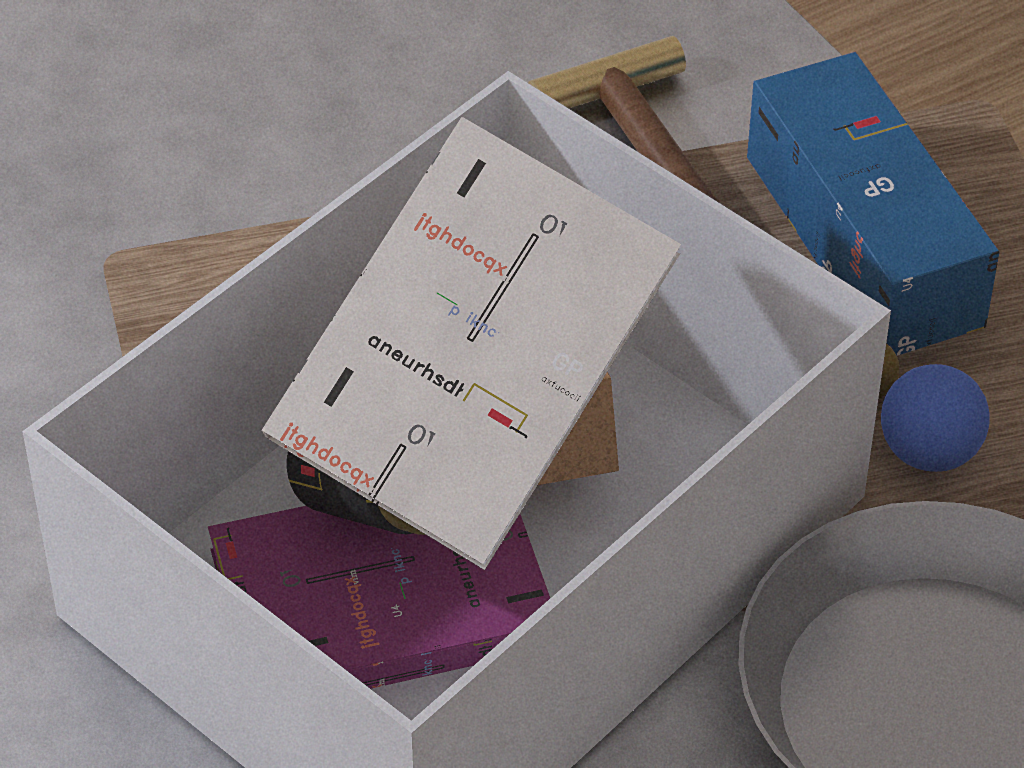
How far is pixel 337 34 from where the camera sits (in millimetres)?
2136

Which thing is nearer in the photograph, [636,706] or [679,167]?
[636,706]

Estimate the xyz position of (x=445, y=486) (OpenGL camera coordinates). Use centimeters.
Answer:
(-3.7, -5.8, -167.7)

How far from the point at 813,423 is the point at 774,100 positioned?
1.091ft

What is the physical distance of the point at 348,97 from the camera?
6.866ft

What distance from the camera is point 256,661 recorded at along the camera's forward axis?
63.68 inches

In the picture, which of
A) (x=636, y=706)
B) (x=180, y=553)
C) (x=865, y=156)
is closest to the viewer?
(x=180, y=553)

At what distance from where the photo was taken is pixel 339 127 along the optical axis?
6.801ft

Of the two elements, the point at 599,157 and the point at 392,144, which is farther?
the point at 392,144

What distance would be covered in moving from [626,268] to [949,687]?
1.035 feet

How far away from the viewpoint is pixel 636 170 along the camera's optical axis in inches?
71.36

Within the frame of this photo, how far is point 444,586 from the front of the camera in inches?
69.80

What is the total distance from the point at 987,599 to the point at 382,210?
0.435 m

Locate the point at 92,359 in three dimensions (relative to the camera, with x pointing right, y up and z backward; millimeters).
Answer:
(-271, 16, -1930)

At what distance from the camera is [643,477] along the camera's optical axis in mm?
1858

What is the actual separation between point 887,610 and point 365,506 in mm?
324

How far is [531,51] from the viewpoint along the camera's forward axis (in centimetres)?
212.5
